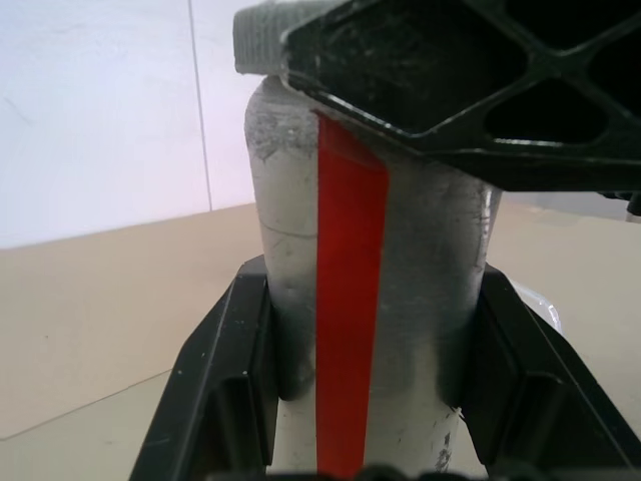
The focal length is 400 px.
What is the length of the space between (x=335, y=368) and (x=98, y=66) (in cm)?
72.2

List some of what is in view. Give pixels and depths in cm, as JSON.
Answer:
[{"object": "jar", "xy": [371, 300], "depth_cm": 6.3}]

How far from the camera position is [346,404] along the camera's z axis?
0.237 feet

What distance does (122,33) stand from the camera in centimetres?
62.8

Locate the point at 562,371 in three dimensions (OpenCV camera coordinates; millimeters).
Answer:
(37, 21, 61)

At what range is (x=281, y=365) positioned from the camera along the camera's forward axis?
0.078m

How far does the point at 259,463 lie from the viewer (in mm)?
68

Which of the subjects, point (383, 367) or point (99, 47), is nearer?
point (383, 367)

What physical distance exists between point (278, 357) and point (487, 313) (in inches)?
1.58

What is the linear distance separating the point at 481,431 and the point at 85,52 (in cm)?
74.1

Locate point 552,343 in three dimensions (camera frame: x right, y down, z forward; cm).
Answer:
(3.7, 1.7, 6.4)

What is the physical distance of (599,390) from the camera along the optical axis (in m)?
0.060

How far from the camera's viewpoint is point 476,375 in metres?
0.072

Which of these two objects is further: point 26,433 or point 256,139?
point 26,433

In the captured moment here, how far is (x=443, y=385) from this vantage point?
2.90 inches

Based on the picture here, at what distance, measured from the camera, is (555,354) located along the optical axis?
63 millimetres

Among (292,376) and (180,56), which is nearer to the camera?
(292,376)
